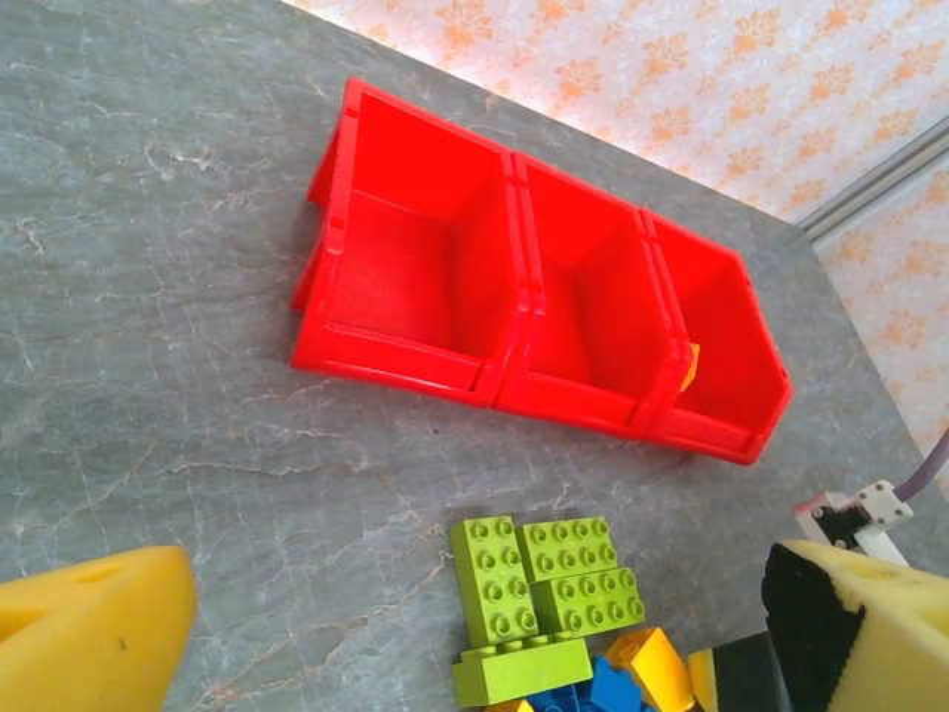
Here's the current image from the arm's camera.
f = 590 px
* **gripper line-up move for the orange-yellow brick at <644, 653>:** Right by 3.7 inches; down by 8.4 inches.
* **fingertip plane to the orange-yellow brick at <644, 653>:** 5.8 inches.
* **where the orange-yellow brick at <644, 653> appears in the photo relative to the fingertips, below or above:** Below.
